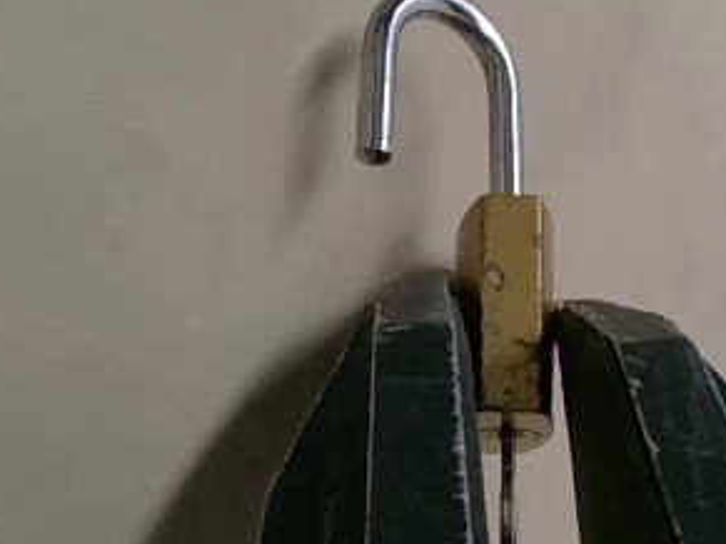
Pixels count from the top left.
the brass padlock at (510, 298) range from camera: 0.099 m
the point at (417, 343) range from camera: 0.086 m
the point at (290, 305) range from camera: 0.101 m
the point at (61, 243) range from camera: 0.084 m
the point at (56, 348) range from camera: 0.082 m
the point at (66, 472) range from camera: 0.080 m
